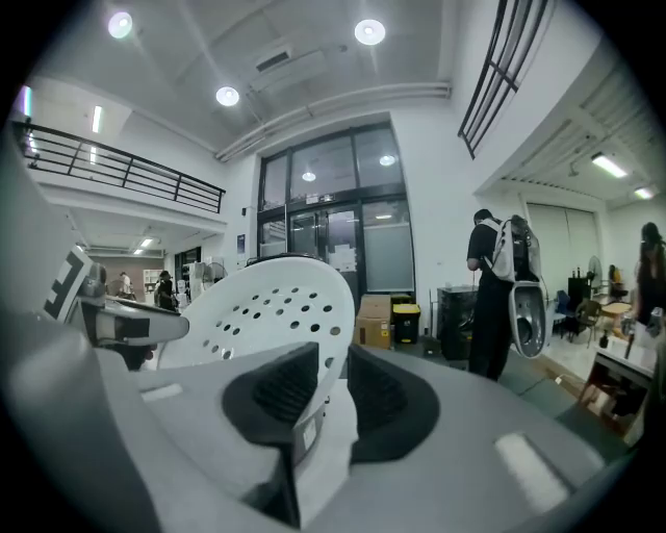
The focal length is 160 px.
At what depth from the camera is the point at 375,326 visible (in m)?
2.023

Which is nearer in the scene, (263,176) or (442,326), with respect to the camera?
(442,326)

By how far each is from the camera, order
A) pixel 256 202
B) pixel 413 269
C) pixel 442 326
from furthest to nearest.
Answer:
pixel 256 202 → pixel 413 269 → pixel 442 326

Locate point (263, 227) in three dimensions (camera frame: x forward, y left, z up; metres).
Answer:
(3.785, 1.824, 1.045)

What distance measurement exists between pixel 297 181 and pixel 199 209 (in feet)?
8.258

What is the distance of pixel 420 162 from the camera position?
7.608ft

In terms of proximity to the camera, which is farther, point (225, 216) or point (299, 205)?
point (225, 216)

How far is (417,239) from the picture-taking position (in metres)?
2.399

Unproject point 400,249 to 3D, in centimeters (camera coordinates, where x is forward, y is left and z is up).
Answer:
(277.2, -120.8, 34.6)

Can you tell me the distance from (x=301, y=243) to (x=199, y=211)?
270.6 centimetres

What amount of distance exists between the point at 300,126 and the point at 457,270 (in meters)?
4.593

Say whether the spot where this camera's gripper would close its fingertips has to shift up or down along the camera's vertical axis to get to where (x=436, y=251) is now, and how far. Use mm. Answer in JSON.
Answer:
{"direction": "up", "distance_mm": 323}

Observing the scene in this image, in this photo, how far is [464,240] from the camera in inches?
83.36

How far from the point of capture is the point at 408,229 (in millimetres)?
2717

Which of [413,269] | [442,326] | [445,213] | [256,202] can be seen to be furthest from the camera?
[256,202]

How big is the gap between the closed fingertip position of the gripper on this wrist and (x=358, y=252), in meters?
2.935

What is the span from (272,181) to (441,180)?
3.909 m

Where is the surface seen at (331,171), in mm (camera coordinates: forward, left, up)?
(3183, 72, 2157)

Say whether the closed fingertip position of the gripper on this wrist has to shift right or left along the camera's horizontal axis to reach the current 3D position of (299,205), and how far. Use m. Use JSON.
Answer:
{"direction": "left", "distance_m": 0.786}

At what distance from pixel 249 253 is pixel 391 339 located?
3.530 metres

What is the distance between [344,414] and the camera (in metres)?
0.349

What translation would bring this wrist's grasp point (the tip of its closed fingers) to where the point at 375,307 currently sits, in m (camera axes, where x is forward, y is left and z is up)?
(2.260, -0.636, -0.563)

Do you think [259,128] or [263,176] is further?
[263,176]

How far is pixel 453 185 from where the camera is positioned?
2144 mm

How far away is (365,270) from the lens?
295.8 cm

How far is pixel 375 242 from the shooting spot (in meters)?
2.915

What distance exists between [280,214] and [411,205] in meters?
2.823
